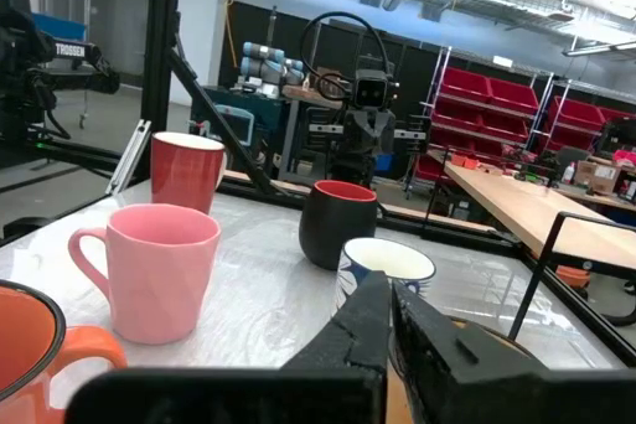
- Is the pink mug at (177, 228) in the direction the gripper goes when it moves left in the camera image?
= yes
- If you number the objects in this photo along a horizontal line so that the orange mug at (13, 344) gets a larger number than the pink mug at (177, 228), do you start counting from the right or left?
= right
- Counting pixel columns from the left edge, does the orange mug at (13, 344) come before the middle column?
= yes
